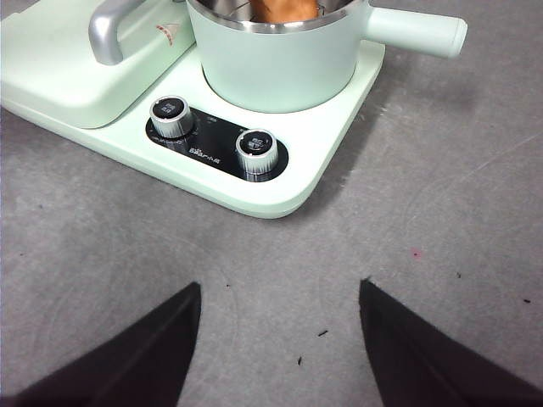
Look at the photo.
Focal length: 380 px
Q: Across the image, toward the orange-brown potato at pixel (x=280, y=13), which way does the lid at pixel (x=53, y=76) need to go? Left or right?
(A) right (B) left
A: A
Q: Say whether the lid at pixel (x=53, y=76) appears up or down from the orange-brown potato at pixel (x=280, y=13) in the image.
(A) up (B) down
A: B
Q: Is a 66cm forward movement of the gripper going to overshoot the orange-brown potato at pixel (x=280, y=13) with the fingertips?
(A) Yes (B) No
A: A
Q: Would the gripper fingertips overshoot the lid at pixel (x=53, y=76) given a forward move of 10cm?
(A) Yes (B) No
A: B
